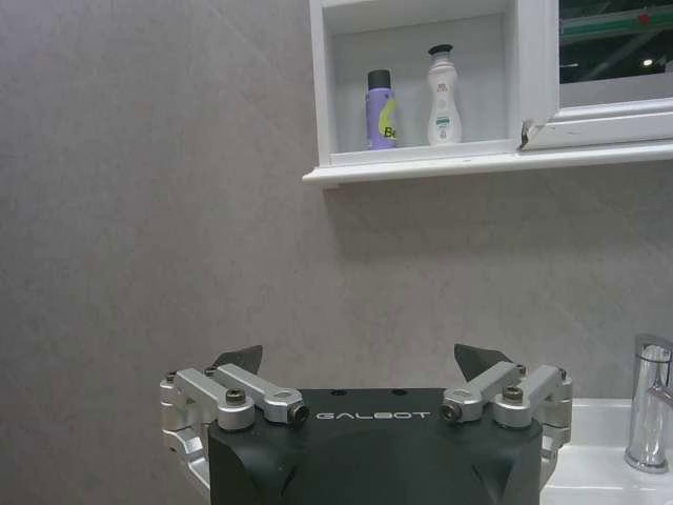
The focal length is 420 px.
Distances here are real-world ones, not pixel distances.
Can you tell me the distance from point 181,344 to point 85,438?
0.966 feet

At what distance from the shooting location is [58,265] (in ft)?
2.487

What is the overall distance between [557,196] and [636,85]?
0.169 meters

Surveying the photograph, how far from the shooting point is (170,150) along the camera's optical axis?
70.4 cm

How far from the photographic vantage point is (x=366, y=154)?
0.564 meters

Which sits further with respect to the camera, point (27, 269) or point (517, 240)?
point (27, 269)

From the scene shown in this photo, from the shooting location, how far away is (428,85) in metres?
0.627

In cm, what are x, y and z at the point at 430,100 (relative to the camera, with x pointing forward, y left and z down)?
(62.9, -13.8, -24.3)

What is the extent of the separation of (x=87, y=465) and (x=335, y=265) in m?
0.649

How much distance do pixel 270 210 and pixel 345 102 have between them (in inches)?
8.45

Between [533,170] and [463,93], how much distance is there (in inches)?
6.30

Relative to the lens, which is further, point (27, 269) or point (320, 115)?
point (27, 269)

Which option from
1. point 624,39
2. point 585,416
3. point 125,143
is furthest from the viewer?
point 125,143

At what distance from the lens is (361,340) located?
68.9 centimetres

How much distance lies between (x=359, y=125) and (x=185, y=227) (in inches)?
13.71

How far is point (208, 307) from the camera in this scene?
726mm

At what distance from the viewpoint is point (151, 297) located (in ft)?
2.422

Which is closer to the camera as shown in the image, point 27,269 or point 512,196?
point 512,196

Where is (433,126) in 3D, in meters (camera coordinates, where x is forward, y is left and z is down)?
(0.583, -0.132, -0.187)

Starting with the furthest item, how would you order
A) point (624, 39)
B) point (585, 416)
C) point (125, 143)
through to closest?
point (125, 143) → point (585, 416) → point (624, 39)

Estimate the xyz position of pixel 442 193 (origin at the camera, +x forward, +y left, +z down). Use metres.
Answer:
(0.643, -0.159, -0.101)

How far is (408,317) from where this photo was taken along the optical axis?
67.2cm

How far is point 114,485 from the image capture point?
79.8cm
